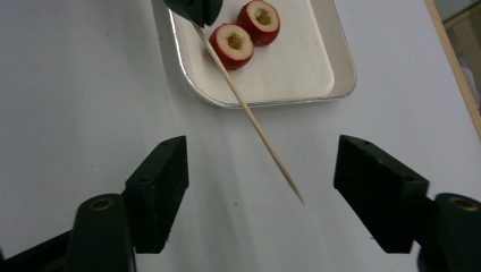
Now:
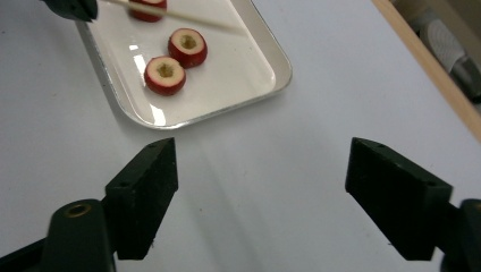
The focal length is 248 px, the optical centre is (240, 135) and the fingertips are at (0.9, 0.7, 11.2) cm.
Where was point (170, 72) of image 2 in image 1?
[238, 45]
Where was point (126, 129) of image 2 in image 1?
[176, 94]
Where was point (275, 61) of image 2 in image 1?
[338, 64]
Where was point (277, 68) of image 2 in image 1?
[338, 72]
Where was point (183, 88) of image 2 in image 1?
[245, 66]
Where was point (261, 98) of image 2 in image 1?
[316, 99]
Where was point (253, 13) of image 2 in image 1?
[329, 7]
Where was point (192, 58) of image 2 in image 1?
[263, 36]
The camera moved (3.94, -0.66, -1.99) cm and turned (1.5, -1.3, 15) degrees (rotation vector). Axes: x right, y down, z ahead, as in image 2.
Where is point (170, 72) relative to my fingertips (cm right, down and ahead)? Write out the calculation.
Same point in image 1: (238, 45)
Lens distortion: small
With the camera's turn undone = (238, 45) rotated by (-1.5, 1.3, -15) degrees = (221, 55)
Parallax in x = 221 − 170 = 51 px
Pixels from centre = 221 − 240 = -19 px
Depth = (focal length × move right − pixels from centre × move ahead) ÷ parallax = (248 × 3.94 − (-19) × (-1.99)) ÷ 51 = (977.12 − 37.81) ÷ 51 = 939.31 ÷ 51 = 18.4 cm
Right of the camera = (x − centre x) × depth ÷ focal length = (170 − 240) × 18.4 ÷ 248 = -5.2 cm
Down from the camera = (y − centre y) × depth ÷ focal length = (72 − 135) × 18.4 ÷ 248 = -4.7 cm
From the fingertips = (right, down, depth) − fingertips = (-5.2, -4.7, 18.4) − (0.9, 0.7, 11.2) = (-6.1, -5.4, 7.2) cm
If I closed now, would that point be between the fingertips? no
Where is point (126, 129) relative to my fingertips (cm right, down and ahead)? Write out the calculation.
Same point in image 1: (176, 94)
Lens distortion: small
With the camera's turn undone = (176, 94) rotated by (-1.5, 1.3, -15) degrees = (175, 118)
Parallax in x = 175 − 126 = 49 px
Pixels from centre = 175 − 240 = -65 px
Depth = (focal length × move right − pixels from centre × move ahead) ÷ parallax = (248 × 3.94 − (-65) × (-1.99)) ÷ 49 = (977.12 − 129.35) ÷ 49 = 847.77 ÷ 49 = 17.3 cm
Right of the camera = (x − centre x) × depth ÷ focal length = (126 − 240) × 17.3 ÷ 248 = -8.0 cm
Down from the camera = (y − centre y) × depth ÷ focal length = (129 − 135) × 17.3 ÷ 248 = -0.4 cm
From the fingertips = (right, down, depth) − fingertips = (-8.0, -0.4, 17.3) − (0.9, 0.7, 11.2) = (-8.9, -1.1, 6.1) cm
If I closed now, would that point be between the fingertips? no
